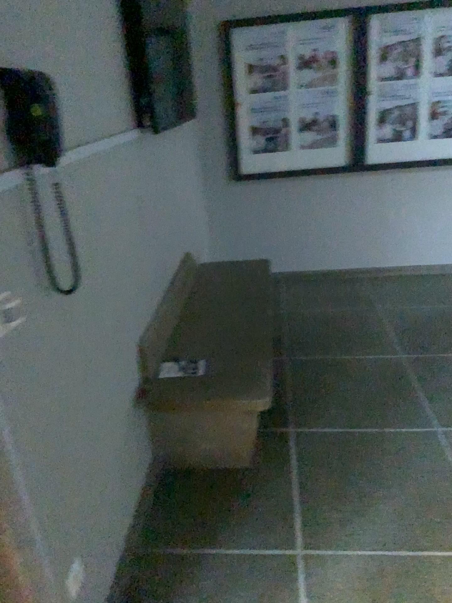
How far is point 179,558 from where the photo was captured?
1819 mm

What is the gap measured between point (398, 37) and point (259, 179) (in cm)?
139

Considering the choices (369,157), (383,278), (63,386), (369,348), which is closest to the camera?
(63,386)

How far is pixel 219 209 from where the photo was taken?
13.7 ft

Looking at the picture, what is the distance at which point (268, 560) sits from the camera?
178 centimetres

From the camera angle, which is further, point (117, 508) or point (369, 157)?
point (369, 157)

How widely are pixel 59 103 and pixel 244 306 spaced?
158cm

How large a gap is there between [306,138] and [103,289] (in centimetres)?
273

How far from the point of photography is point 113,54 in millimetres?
1802

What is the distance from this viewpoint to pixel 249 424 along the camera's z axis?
2.24 meters

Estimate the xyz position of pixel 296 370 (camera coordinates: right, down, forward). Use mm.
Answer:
(417, 436, 2930)

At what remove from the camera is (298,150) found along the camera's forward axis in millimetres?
3939

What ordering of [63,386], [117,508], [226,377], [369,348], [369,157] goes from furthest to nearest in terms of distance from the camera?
[369,157] > [369,348] > [226,377] > [117,508] > [63,386]

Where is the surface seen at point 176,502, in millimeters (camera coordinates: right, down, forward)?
(-200, 853, 2078)

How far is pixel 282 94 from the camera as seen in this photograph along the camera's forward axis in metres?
3.79

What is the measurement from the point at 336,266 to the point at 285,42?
178 cm

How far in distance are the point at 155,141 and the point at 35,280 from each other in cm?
137

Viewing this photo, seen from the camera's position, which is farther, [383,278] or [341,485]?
[383,278]

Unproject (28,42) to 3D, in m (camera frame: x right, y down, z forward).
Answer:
(-0.47, -0.60, 1.20)

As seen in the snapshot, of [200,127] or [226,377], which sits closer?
[226,377]

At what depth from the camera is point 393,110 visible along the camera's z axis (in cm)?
377

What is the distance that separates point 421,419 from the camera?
8.02 ft

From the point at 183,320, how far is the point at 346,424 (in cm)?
95
